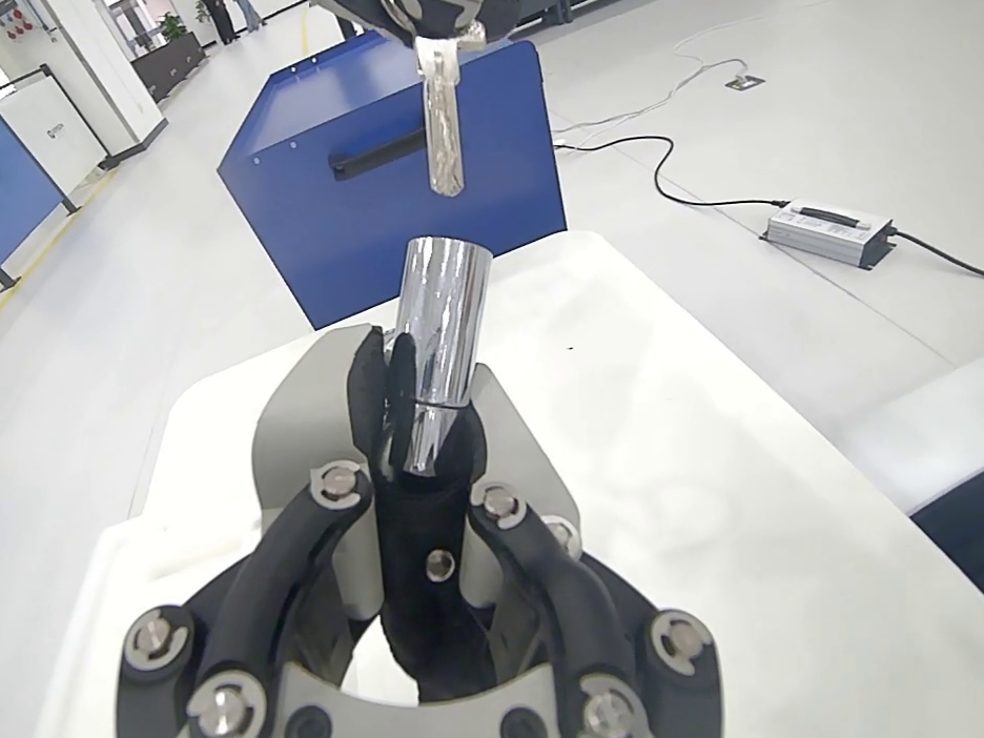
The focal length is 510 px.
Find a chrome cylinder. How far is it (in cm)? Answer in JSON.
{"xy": [445, 282], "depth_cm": 10.5}
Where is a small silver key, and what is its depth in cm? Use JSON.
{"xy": [435, 55], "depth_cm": 11.4}
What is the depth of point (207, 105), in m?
5.77
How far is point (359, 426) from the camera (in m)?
0.10
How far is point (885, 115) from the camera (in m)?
1.62
